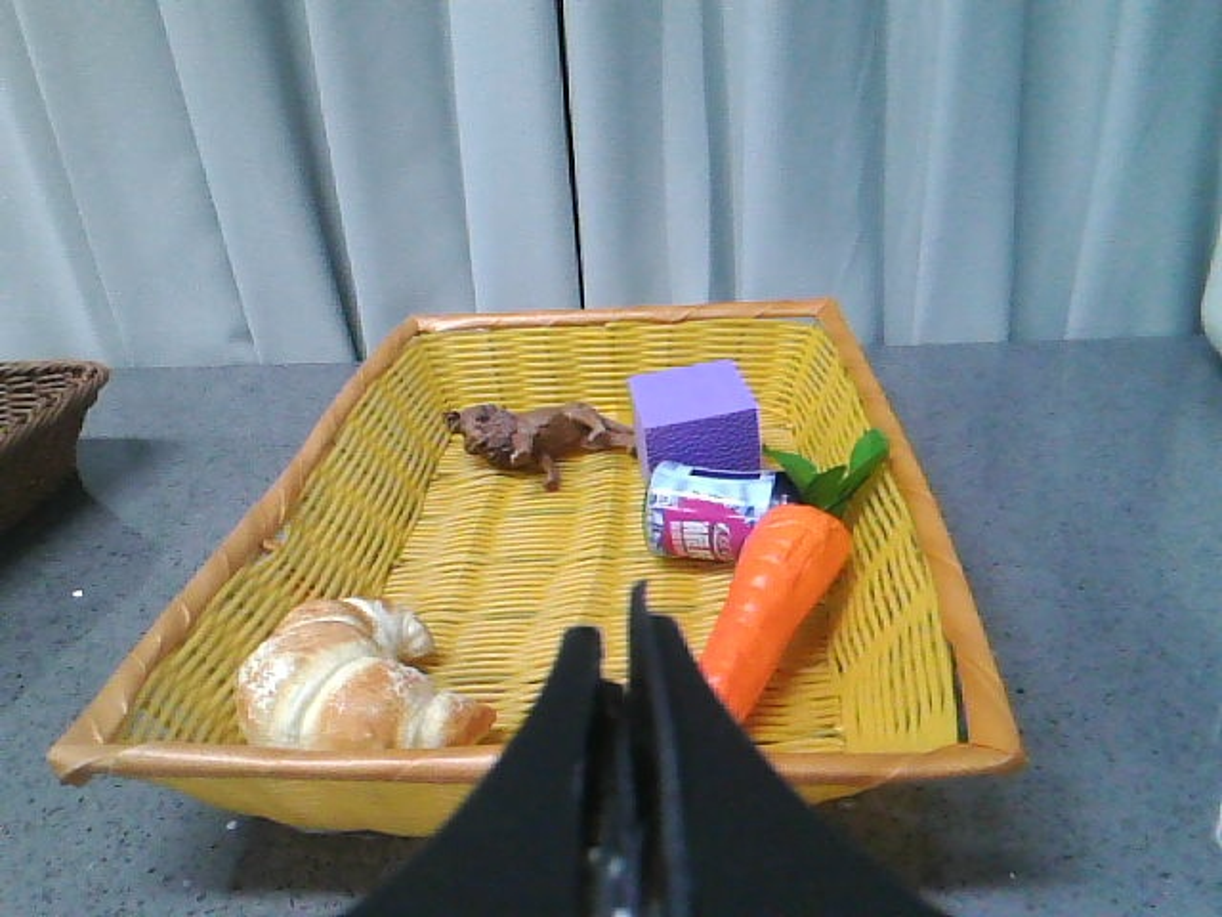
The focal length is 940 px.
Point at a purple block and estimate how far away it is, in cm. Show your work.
Location: (697, 411)
Opposite edges: (634, 428), (759, 412)
Span in pixels = √((759 - 634)² + (428 - 412)²) = 126 px
Actual span ≈ 6.4 cm
Distance from the camera = focal length · actual span / span in pixels = 940 · 6.4 / 126 = 47.7 cm
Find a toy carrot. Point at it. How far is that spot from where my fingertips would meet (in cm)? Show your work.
Where the fingertips would meet: at (628, 694), depth ≈ 11.7 cm
Toy carrot: at (795, 553), depth ≈ 37.9 cm
Forward = object depth - fingertip depth = 37.9 - 11.7 = 26.2 cm
Right of the fingertips ≈ 7.4 cm
Down from the fingertips ≈ 1.5 cm
Distance = √(forward² + right² + down²) = √(26.2² + 7.4² + 1.5²) = 27.3 cm
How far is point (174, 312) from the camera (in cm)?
78.8
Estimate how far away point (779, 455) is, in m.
0.456
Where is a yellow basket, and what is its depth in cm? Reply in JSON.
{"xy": [884, 692], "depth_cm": 33.6}
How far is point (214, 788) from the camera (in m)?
0.293
